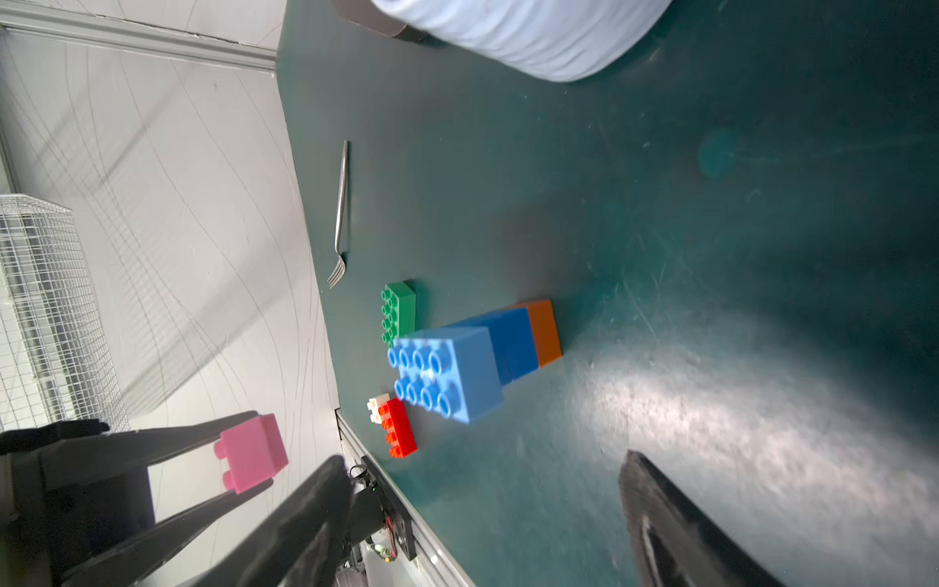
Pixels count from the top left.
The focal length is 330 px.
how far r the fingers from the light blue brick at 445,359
5 cm
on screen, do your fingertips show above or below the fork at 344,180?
Below
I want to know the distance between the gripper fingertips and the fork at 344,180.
43 cm
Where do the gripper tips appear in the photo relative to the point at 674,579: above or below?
Above
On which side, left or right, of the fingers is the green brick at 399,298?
Left
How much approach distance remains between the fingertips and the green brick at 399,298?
22 cm
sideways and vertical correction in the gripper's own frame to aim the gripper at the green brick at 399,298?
Left 8 cm / down 6 cm
